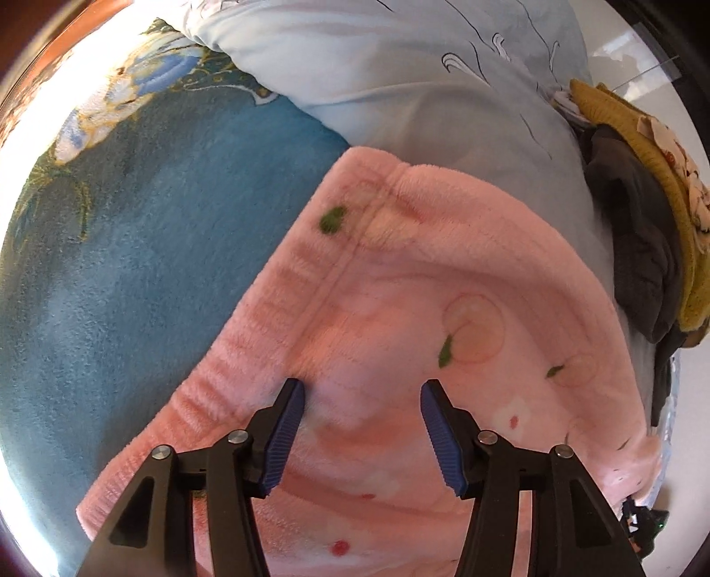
So how far away from us is the blanket near (133, 266) in this picture?
1) 10 cm
2) 21 cm
=> 1)
So how far away from us is the point at (508, 104) in this picture?
1) 5 cm
2) 12 cm
3) 7 cm
4) 3 cm
=> 2)
So how far away from us is the grey quilt near (400, 80) in this picture?
1) 9 cm
2) 13 cm
=> 1)
So how far away from us is the point at (331, 208) in this picture?
1) 7 cm
2) 10 cm
=> 2)
So how far away from us is the point at (447, 85) in this picture?
1) 6 cm
2) 4 cm
3) 10 cm
4) 3 cm
=> 3)
So how far away from us is the point at (189, 127) in this picture?
1) 23 cm
2) 11 cm
=> 2)
depth of the point at (358, 432)
1) 11 cm
2) 19 cm
=> 1)
Tell me if the point at (360, 119) is beyond 30 cm from the camera.
1) No
2) Yes
=> 1)
